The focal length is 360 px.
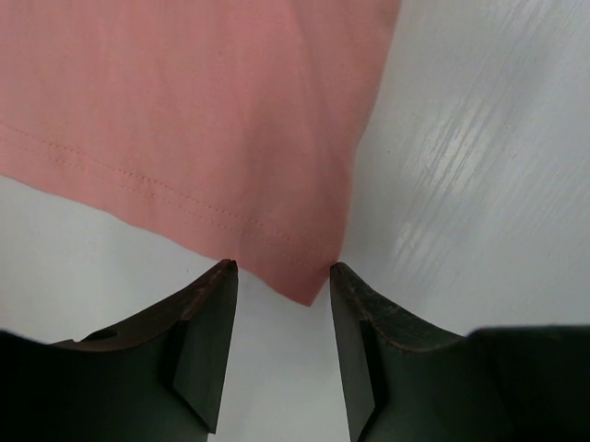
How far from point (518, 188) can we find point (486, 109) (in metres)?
0.033

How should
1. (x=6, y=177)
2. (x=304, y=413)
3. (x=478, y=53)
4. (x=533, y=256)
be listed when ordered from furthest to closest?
(x=304, y=413)
(x=6, y=177)
(x=533, y=256)
(x=478, y=53)

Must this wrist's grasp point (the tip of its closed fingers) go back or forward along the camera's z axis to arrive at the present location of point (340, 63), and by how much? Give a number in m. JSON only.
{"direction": "back", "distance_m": 0.023}

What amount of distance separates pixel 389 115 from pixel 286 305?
97 millimetres

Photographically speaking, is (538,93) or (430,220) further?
(430,220)

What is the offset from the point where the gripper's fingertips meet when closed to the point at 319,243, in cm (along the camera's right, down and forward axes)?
(1.5, -0.9, 0.5)

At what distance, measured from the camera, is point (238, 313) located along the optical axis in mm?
179

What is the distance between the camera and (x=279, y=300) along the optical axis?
0.566ft

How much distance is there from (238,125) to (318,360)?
0.397 ft

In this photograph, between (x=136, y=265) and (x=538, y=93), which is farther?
(x=136, y=265)

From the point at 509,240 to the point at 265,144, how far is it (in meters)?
0.105

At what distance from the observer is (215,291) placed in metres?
0.112

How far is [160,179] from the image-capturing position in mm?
155

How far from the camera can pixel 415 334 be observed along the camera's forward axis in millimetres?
72

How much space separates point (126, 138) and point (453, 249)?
0.144 metres

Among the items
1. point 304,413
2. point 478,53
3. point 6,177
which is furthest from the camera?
point 304,413

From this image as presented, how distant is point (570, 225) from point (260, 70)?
0.132m

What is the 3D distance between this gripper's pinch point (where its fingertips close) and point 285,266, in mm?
12

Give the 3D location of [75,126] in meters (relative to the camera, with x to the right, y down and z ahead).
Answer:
(-0.094, -0.042, 0.151)

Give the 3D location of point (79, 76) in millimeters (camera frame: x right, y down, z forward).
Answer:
(-87, -60, 142)

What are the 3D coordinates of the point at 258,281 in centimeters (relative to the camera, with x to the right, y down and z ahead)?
(-1.8, 2.6, 17.0)

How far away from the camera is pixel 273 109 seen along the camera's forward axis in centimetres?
13.6

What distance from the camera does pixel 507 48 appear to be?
0.389 ft

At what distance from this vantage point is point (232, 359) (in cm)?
19.3

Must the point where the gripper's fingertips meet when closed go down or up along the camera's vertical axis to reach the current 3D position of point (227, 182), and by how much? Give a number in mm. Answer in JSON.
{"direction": "up", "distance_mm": 34}

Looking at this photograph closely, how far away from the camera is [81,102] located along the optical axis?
147 millimetres
